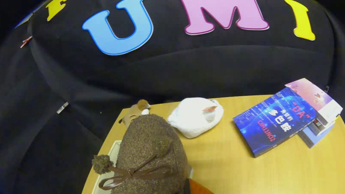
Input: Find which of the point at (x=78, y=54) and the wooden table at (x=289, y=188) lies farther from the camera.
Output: the point at (x=78, y=54)
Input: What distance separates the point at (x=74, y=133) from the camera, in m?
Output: 0.789 m
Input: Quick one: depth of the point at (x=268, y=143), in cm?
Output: 30.9 cm
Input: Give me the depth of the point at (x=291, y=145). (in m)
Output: 0.304 m
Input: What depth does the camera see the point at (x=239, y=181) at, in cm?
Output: 28.9 cm
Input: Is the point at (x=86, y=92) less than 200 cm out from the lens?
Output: yes
